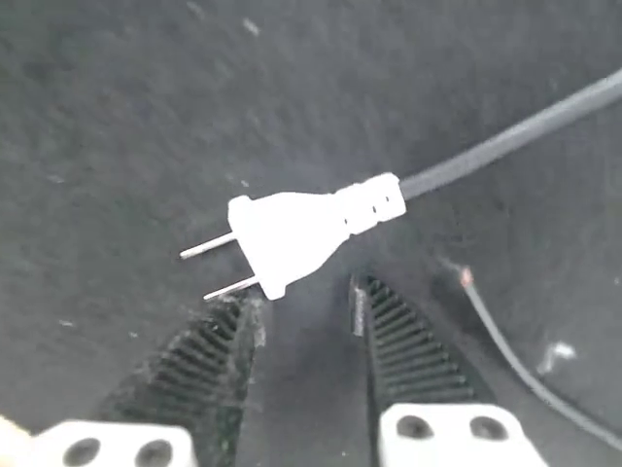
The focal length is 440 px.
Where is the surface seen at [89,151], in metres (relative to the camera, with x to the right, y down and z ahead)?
(-0.046, -0.016, 0.094)

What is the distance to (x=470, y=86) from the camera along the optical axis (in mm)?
99

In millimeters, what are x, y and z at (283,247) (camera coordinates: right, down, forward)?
(-5, 5, 108)

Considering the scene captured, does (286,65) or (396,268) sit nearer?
(286,65)

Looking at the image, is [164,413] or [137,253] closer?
[164,413]

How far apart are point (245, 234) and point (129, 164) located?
30 millimetres

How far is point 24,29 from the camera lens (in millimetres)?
84

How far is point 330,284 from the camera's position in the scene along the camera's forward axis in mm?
114

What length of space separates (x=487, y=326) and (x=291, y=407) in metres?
0.061

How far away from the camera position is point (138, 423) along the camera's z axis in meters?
0.078

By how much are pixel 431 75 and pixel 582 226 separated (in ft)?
0.199

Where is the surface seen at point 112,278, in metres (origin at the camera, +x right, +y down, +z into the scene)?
(-0.046, 0.012, 0.106)

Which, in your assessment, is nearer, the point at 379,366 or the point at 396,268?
the point at 379,366

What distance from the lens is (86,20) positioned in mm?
85

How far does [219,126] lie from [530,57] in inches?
2.78

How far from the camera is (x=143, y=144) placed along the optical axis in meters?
0.095

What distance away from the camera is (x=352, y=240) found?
110 mm

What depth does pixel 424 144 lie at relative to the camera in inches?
4.06

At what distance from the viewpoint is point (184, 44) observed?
8.9cm

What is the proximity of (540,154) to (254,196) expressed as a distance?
0.070 m

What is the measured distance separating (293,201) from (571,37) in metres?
0.072
